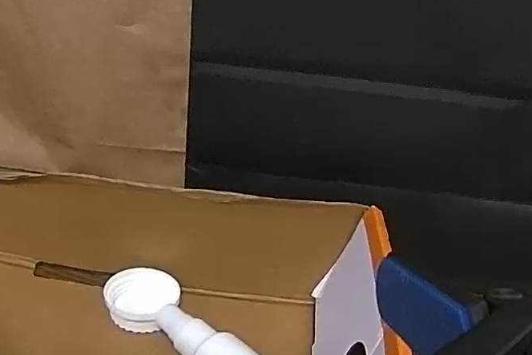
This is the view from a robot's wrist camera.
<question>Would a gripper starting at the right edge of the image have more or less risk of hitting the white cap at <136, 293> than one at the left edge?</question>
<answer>less</answer>
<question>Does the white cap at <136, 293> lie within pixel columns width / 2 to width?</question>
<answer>no</answer>
